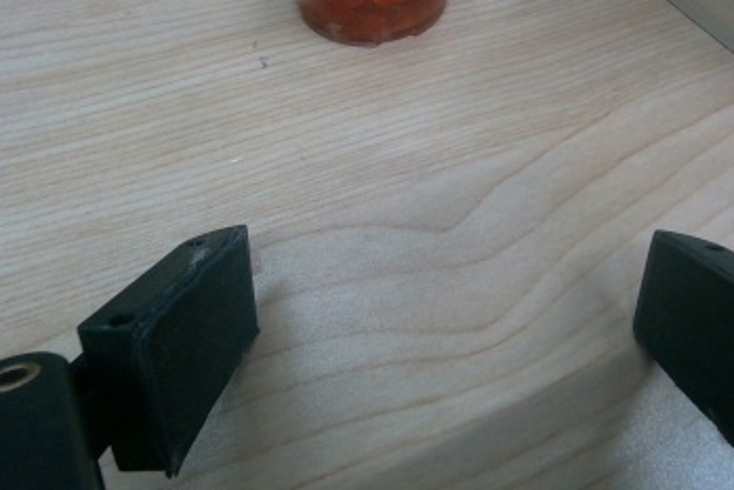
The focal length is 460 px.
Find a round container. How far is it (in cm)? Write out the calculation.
Position in the image: (358, 13)
Endpoints: (301, 15), (440, 15)
Span in the image = 440 - 301 = 139 px
Actual span ≈ 4.2 cm
Depth = focal length * actual span / span in the image = 460 * 4.2 / 139 = 13.9 cm
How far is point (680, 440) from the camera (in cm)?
9.0
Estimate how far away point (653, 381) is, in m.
0.095
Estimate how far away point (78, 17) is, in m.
0.144
